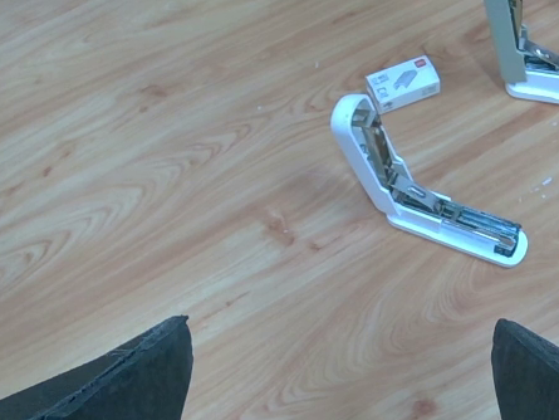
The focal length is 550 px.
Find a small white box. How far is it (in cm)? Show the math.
Pixel: (403, 84)
Edges: (397, 64), (411, 102)
Size in the image = sqrt((411 - 397)**2 + (102 - 64)**2) = 40 px
Physical size ~ 3.5 cm
Distance = focal length * physical size / size in the image = 550 * 3.5 / 40 = 48.1 cm
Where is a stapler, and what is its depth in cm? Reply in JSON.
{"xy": [422, 211], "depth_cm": 38.6}
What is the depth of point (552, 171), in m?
0.421
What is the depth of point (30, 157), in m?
0.461
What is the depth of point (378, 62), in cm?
47.1
